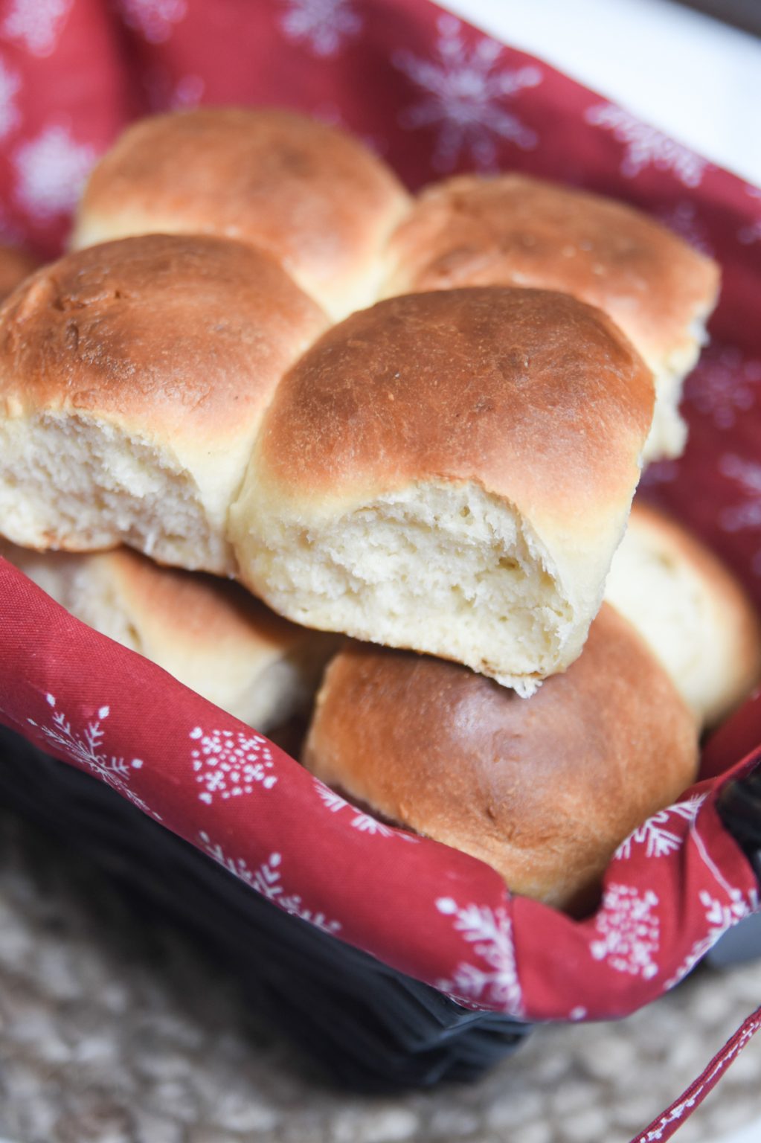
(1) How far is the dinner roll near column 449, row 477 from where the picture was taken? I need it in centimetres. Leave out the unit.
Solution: 24.5
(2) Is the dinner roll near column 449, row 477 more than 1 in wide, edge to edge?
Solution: Yes.
